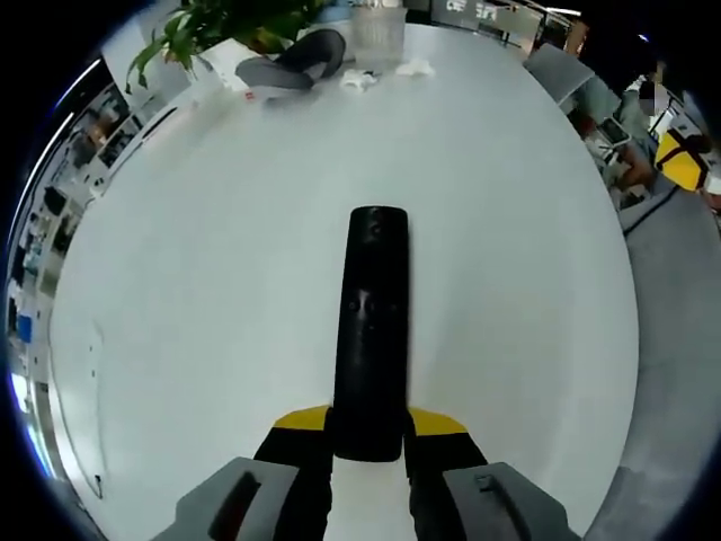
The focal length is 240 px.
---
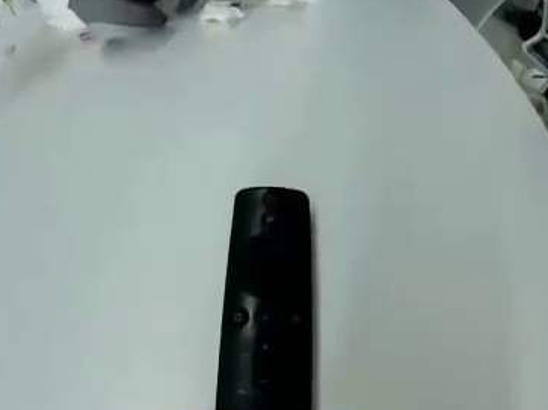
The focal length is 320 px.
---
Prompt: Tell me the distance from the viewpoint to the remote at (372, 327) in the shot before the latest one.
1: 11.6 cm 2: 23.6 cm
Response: 1

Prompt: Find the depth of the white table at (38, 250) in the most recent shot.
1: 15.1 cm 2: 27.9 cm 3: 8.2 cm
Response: 1

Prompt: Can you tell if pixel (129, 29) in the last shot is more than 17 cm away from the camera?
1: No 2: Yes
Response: 2

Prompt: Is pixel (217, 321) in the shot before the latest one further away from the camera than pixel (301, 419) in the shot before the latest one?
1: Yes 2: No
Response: 1

